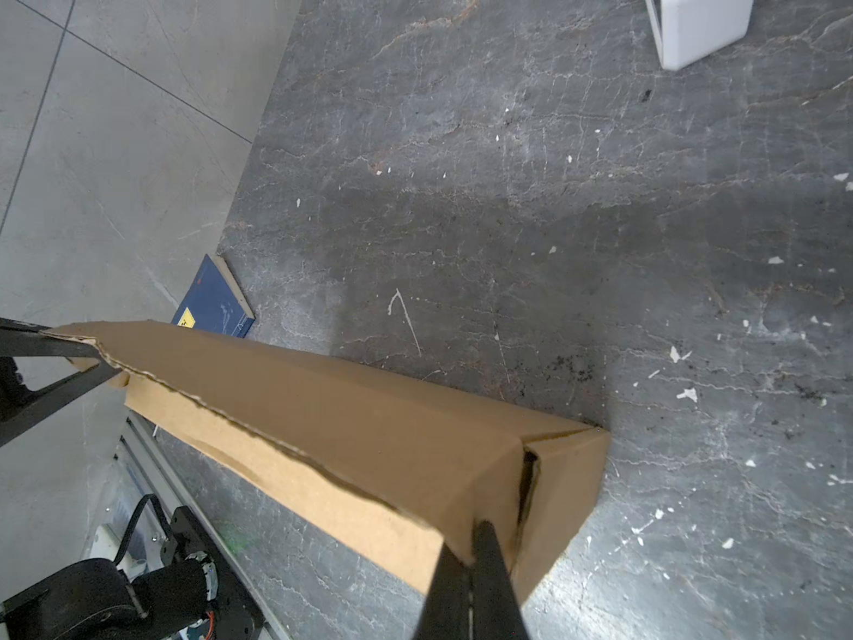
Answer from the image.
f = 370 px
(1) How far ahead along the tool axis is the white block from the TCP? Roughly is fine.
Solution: 21 centimetres
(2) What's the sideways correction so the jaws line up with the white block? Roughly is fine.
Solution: Right 14 centimetres
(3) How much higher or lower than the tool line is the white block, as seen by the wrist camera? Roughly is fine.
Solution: Up 14 centimetres
